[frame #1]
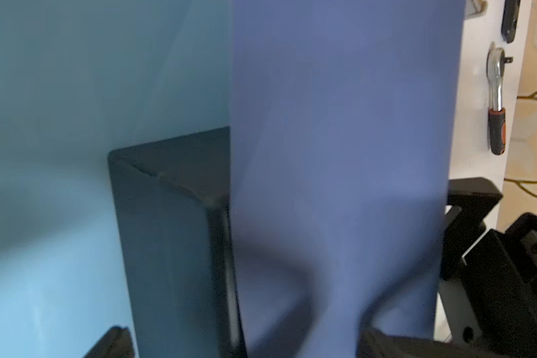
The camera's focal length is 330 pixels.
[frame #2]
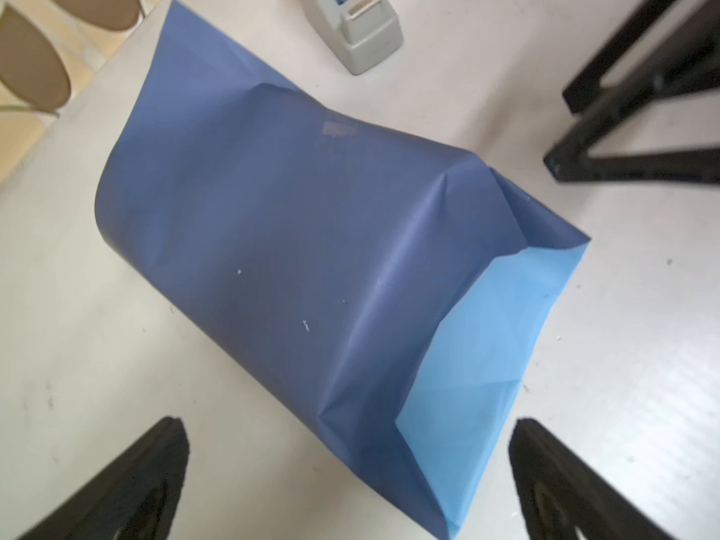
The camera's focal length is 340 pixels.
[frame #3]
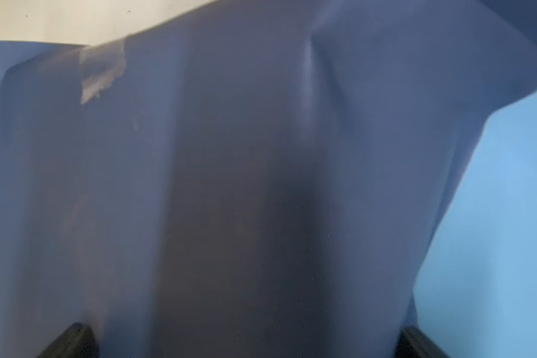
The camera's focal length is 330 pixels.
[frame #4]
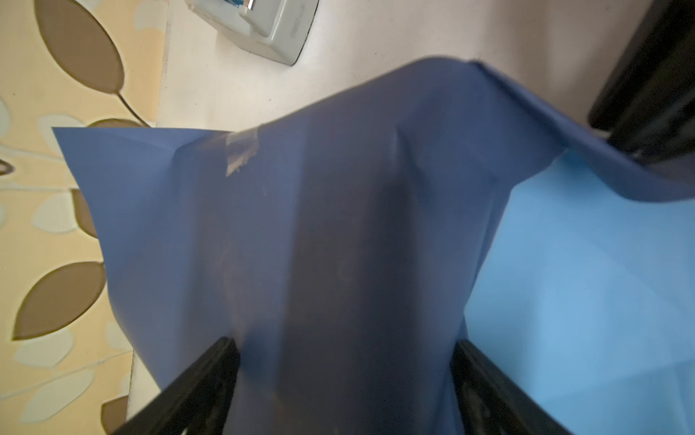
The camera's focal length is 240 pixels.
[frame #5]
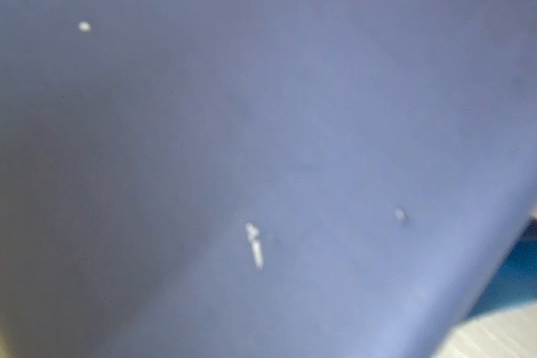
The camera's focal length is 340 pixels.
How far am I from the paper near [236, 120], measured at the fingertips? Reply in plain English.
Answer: Something like 2.7 inches.
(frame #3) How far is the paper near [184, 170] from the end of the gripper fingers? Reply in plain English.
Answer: The gap is 2.1 inches.
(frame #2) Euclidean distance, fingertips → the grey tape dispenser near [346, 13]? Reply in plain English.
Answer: I'd put it at 10.7 inches.
